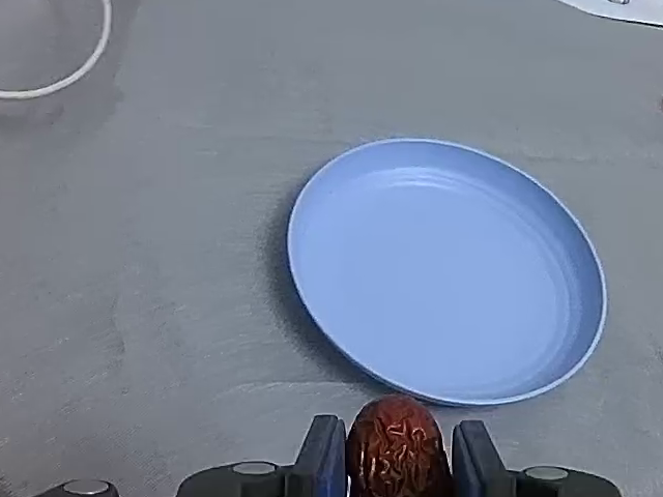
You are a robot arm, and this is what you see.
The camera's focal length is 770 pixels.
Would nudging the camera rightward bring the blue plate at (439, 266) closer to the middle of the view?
Yes
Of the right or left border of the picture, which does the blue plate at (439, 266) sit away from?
Left
